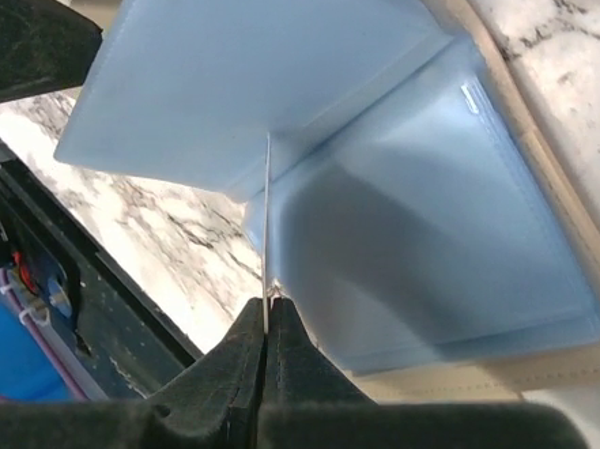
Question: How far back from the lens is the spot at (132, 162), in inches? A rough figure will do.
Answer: 6 in from the camera.

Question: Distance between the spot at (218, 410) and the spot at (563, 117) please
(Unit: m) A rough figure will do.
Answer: I get 0.09 m.

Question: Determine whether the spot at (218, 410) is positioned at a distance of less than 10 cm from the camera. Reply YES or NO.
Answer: YES.

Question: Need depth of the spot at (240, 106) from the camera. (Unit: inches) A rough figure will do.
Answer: Around 5 in.

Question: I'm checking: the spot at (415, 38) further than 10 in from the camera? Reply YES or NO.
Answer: NO.

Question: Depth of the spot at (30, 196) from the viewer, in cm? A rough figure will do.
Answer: 37 cm.

